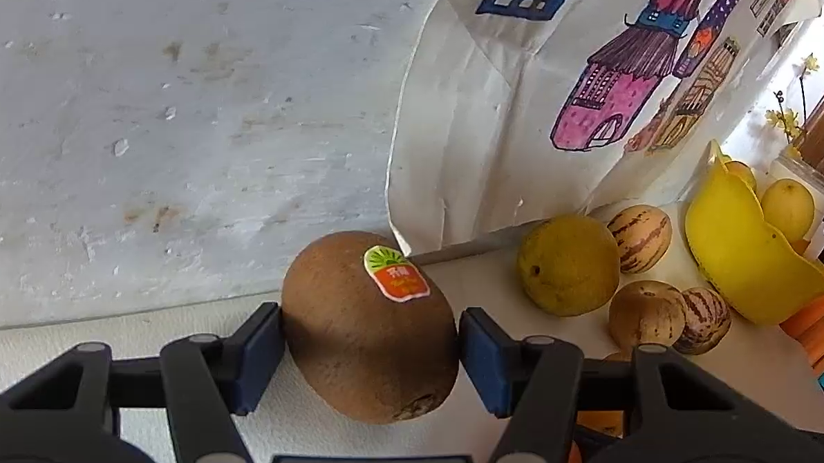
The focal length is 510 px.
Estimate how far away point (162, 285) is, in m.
0.148
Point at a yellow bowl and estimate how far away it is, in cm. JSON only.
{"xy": [740, 252], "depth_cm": 37.7}
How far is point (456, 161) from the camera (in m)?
0.158
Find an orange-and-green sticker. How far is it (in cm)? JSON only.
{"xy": [399, 280], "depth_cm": 13.5}
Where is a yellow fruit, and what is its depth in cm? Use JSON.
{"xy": [567, 262], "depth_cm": 23.1}
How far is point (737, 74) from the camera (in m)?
0.324
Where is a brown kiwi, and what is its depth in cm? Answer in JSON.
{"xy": [379, 358], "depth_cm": 12.3}
